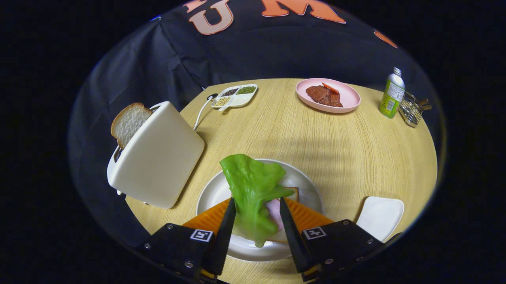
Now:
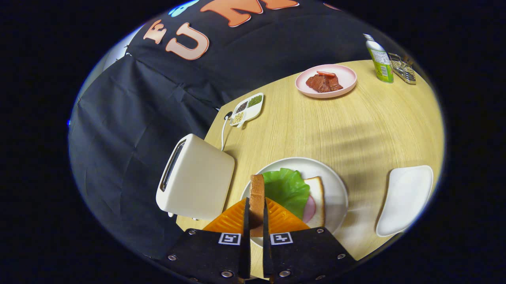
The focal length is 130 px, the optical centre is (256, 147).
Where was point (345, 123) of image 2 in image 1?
[334, 140]
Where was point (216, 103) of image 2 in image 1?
[204, 82]
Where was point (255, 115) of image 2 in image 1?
[241, 104]
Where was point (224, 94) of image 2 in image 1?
[215, 76]
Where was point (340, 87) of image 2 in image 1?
[340, 105]
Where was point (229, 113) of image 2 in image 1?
[214, 95]
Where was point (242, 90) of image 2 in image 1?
[235, 77]
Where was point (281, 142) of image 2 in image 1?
[261, 139]
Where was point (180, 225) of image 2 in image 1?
[129, 206]
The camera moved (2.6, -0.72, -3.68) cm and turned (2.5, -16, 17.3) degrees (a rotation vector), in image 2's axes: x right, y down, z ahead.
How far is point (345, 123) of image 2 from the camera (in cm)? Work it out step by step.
In image 1: (334, 140)
Lens distortion: too large to triangulate
Depth ≈ 22.7 cm
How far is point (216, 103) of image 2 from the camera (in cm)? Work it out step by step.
In image 1: (204, 82)
Lens distortion: too large to triangulate
Depth ≈ 96.9 cm
